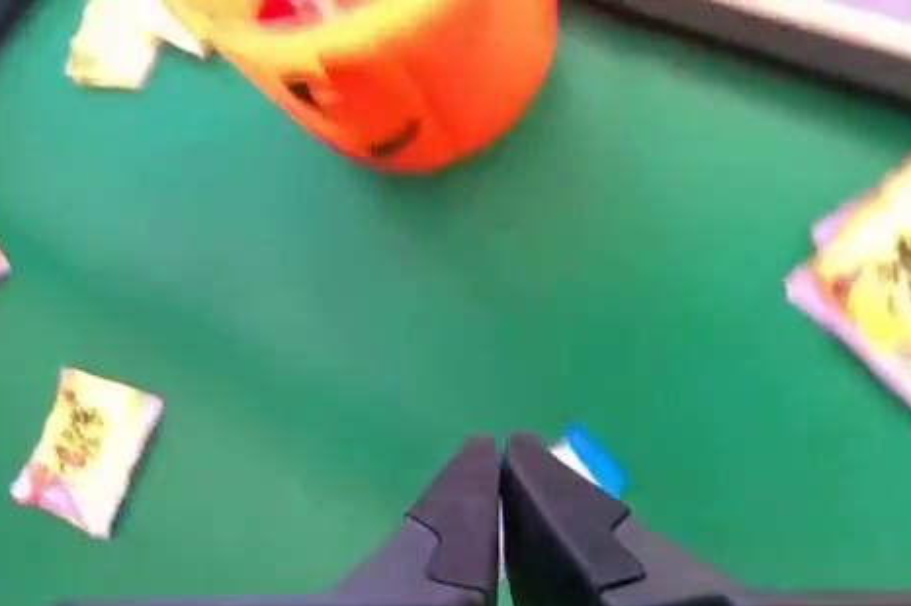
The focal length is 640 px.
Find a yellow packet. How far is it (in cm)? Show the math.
Position in the image: (73, 479)
Opposite edges: (59, 515), (115, 382)
Span in pixels = √((115 - 59)² + (515 - 382)²) = 144 px
Physical span ≈ 8.3 cm
Distance = focal length · physical span / span in pixels = 640 · 8.3 / 144 = 36.9 cm
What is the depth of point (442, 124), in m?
0.30
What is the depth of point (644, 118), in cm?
33.0
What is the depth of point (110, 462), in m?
0.36
